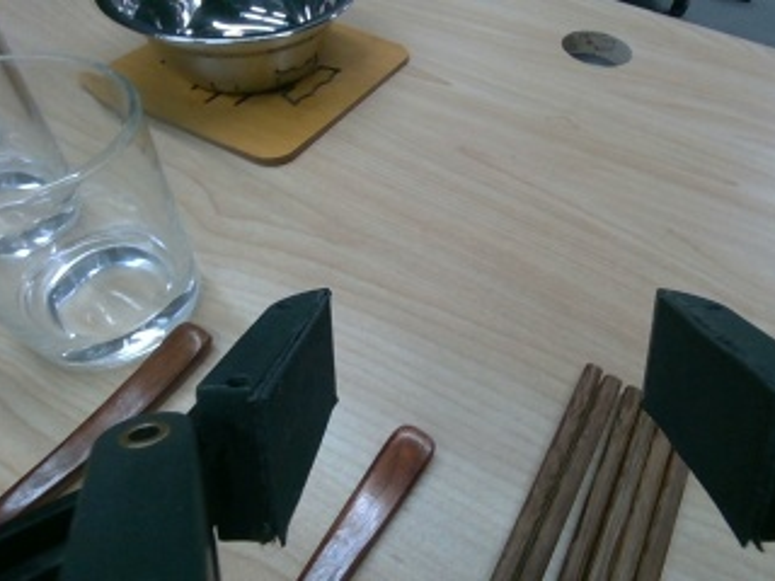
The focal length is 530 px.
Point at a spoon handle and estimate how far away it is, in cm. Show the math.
Pixel: (371, 502)
Edges: (349, 497), (387, 523)
Span in pixels = sqrt((387 - 349)^2 + (523 - 497)^2) = 46 px
Actual span: about 1.5 cm
Distance from the camera = focal length * actual span / span in pixels = 530 * 1.5 / 46 = 17.3 cm
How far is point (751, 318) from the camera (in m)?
0.230
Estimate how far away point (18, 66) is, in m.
0.165
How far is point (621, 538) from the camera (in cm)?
16.5
